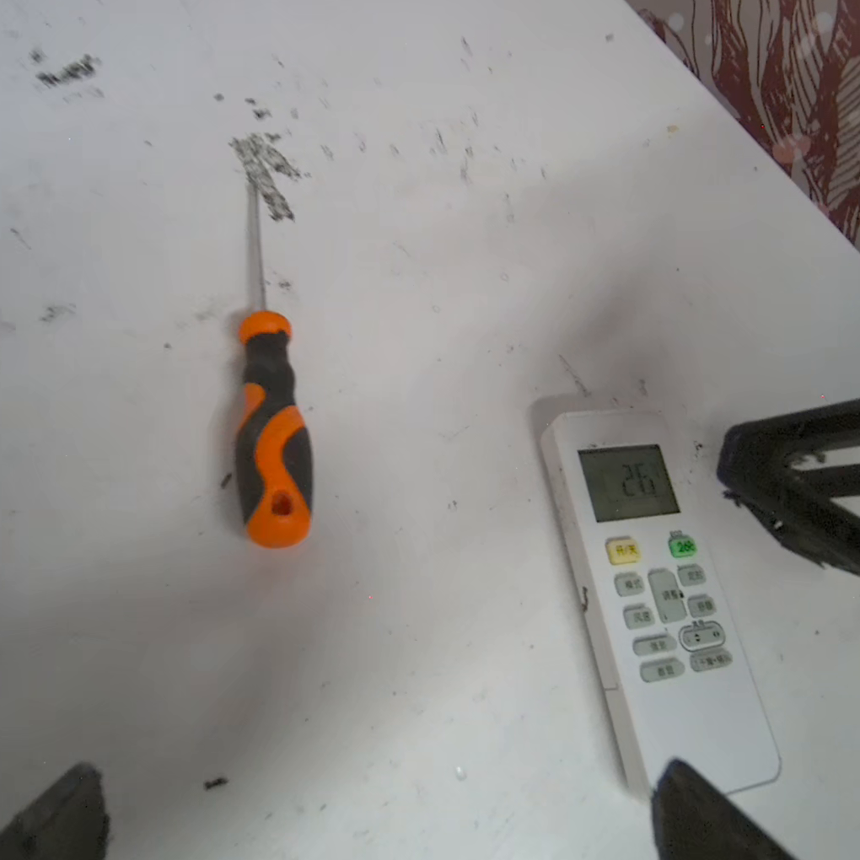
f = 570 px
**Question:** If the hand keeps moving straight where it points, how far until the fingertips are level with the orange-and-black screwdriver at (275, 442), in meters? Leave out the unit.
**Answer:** 0.10

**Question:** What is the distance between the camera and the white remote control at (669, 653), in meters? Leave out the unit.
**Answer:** 0.20

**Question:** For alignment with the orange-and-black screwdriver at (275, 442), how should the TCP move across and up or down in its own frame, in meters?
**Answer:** 0.03 to the left / 0.01 up

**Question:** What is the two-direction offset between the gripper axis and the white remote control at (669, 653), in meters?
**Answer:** 0.10 to the right / 0.06 down

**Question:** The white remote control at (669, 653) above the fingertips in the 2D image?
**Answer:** yes

